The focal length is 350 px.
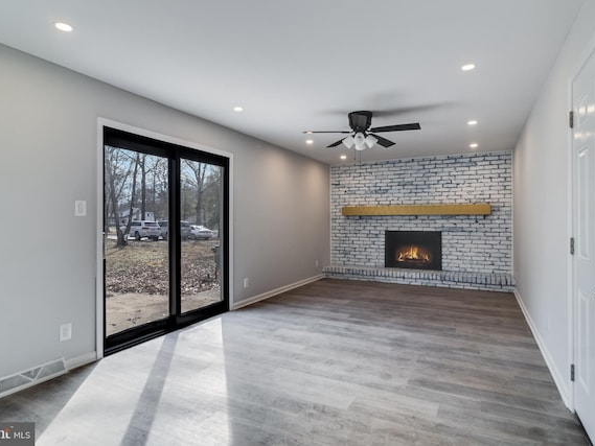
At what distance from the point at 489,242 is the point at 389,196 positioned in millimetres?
2075

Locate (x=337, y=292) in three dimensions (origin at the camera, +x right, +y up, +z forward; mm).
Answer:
(685, -1208, 6001)

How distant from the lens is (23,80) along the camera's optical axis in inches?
105

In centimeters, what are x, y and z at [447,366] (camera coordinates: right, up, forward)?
(129, -123, 299)

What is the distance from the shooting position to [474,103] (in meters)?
3.83

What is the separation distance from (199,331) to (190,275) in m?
0.73

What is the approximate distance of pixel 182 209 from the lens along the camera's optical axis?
4189mm

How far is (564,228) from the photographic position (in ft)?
7.95

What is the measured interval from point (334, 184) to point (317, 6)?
5846 mm

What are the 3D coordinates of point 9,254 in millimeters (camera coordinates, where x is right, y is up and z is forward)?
(-2136, -233, 2581)

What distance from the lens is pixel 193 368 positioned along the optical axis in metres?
2.98

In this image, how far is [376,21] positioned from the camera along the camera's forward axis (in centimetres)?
228

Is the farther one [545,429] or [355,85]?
[355,85]

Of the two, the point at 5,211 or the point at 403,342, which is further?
the point at 403,342

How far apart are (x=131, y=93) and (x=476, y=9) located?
3.09m

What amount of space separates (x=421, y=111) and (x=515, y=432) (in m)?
3.29

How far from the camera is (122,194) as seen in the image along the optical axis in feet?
11.6

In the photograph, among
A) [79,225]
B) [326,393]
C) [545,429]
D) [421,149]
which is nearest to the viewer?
[545,429]

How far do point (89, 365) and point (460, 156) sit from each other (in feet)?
22.0

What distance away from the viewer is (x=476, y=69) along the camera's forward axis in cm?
298

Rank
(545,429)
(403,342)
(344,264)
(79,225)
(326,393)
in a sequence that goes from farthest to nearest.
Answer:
(344,264), (403,342), (79,225), (326,393), (545,429)

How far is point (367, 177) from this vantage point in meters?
7.56

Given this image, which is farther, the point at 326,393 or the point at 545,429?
the point at 326,393
